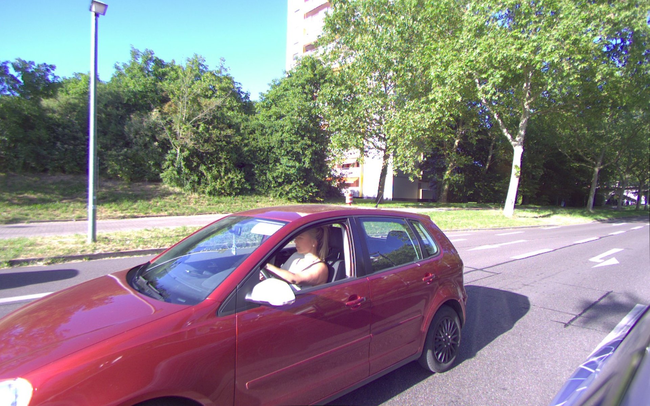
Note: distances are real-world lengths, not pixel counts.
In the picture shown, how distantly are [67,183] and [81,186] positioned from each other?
0.82m

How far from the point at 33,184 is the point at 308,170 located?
14974 millimetres

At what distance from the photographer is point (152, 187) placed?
18.4 metres

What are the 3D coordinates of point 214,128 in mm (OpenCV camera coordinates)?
(-6333, -4072, 20066)

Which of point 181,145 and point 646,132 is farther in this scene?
point 646,132

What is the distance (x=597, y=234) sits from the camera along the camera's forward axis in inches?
593

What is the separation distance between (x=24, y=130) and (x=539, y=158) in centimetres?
4923

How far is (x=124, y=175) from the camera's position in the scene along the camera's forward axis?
1832 centimetres

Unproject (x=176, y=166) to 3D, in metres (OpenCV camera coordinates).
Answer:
(-8.23, -1.79, 19.24)

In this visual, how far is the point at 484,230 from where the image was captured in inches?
643

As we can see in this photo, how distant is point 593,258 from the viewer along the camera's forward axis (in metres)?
8.95

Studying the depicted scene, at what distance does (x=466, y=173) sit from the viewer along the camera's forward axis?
127 feet

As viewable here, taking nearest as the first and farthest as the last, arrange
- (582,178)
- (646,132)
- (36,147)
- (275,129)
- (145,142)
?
(36,147), (145,142), (275,129), (646,132), (582,178)

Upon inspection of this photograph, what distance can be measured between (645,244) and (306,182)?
17.1 meters

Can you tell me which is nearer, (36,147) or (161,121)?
(36,147)

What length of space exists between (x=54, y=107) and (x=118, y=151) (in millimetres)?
6063

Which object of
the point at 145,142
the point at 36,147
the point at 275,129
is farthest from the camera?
the point at 275,129

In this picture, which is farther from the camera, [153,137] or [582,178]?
[582,178]

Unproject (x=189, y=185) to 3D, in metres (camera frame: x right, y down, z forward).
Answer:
(-7.43, -0.75, 18.99)

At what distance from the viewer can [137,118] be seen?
2071 centimetres

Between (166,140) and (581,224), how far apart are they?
26.4 meters

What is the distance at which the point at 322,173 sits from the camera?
78.0 ft

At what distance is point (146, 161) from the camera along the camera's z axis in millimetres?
19372
